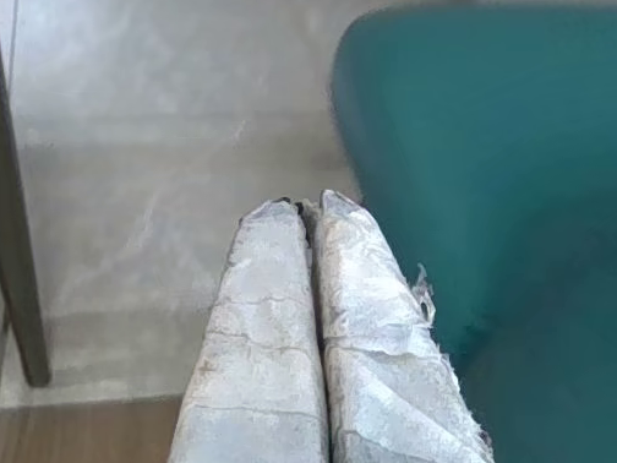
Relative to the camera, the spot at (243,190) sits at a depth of 1.36 metres.
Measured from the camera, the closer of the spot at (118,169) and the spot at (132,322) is the spot at (132,322).
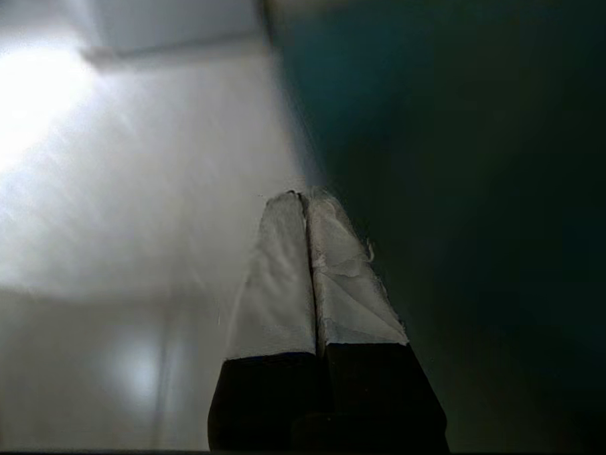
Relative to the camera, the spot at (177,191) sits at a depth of 1.15 metres.
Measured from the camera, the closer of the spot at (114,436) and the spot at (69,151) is the spot at (114,436).
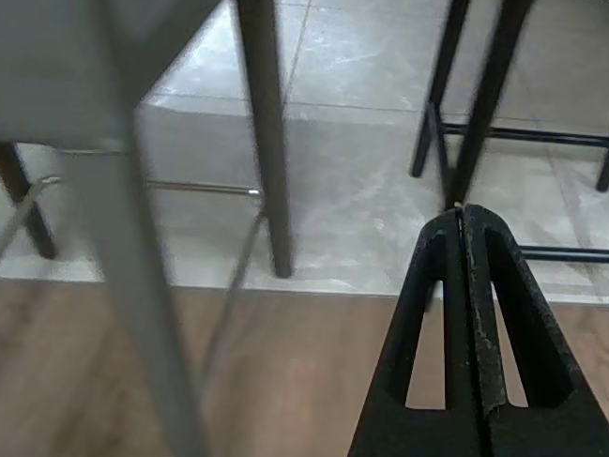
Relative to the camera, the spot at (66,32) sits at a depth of 0.33 metres.
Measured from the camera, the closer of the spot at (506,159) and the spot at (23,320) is the spot at (23,320).
